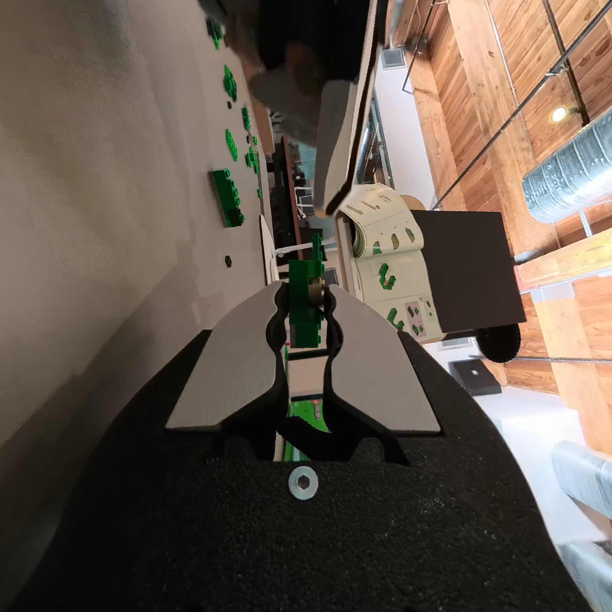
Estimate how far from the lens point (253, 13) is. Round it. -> 12 cm
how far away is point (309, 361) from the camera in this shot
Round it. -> 397 cm
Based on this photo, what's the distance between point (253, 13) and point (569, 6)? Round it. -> 416 cm
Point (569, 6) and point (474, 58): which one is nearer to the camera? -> point (569, 6)
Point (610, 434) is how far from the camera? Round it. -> 237 cm
